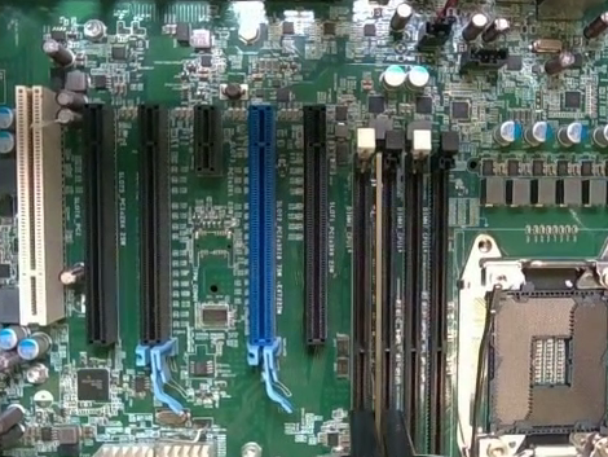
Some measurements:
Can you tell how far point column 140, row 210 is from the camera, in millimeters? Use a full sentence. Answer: The depth of point column 140, row 210 is 203 millimeters.
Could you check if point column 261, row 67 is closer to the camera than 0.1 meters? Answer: no
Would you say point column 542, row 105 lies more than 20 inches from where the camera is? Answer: no
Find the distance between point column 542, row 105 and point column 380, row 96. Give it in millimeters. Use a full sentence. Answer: As the crow flies, point column 542, row 105 to point column 380, row 96 is 66 millimeters.
